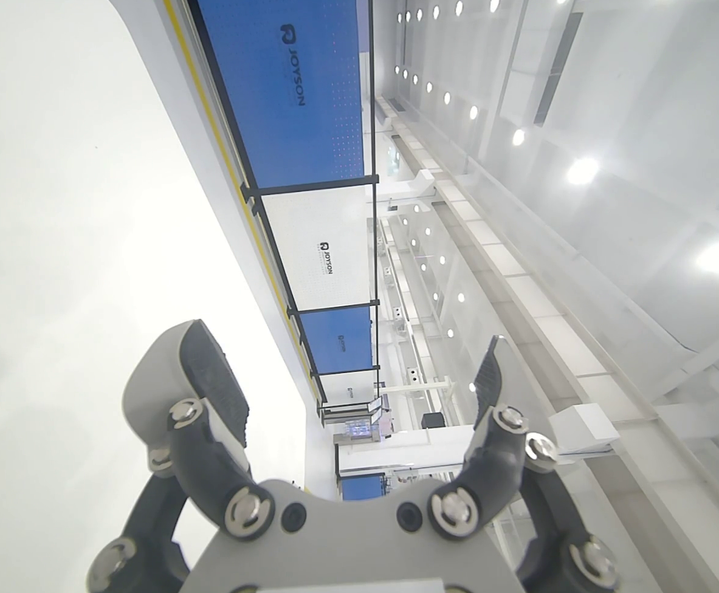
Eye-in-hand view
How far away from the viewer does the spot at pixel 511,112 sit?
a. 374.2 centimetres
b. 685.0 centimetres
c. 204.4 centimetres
a
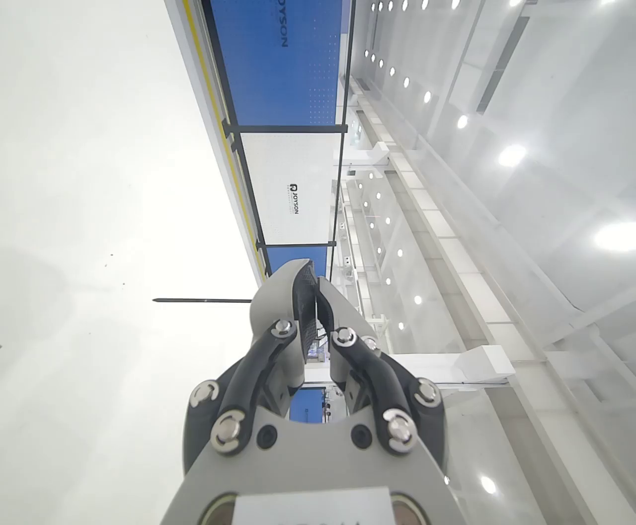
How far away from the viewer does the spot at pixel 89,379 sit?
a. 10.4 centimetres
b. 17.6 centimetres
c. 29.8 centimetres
b
